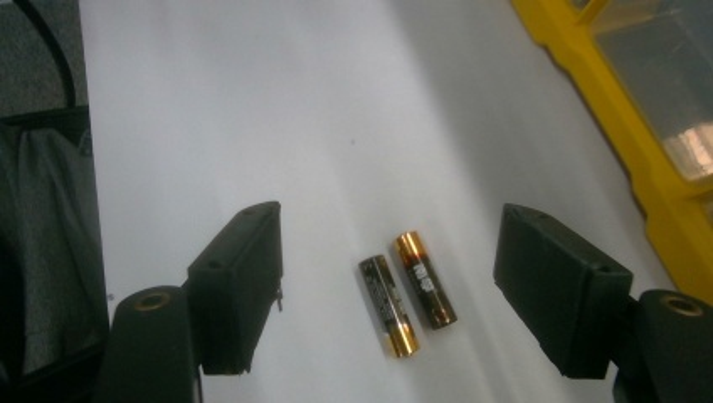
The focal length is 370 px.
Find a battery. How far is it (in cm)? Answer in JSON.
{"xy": [375, 267], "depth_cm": 18.1}
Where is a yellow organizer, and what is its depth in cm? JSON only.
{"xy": [629, 46], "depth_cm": 20.3}
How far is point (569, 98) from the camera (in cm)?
23.7
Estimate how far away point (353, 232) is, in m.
0.20
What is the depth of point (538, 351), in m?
0.18
